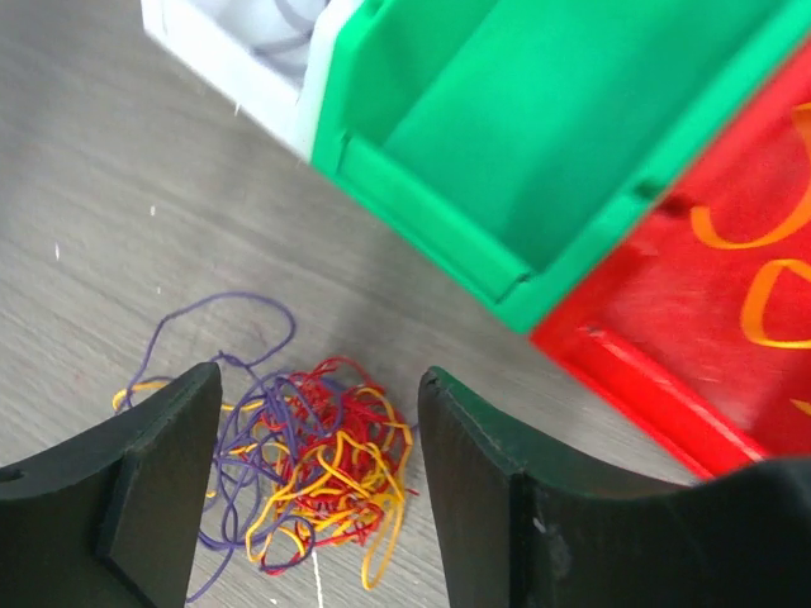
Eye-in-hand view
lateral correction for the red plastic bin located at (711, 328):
Right.
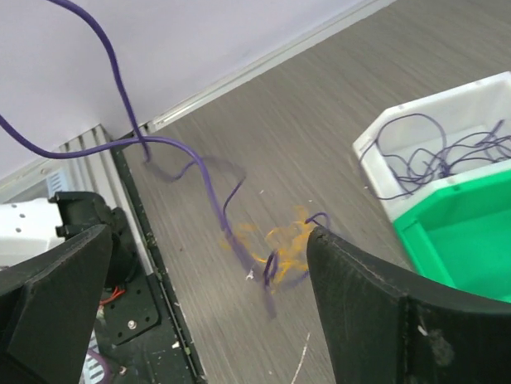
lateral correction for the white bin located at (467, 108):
Right.
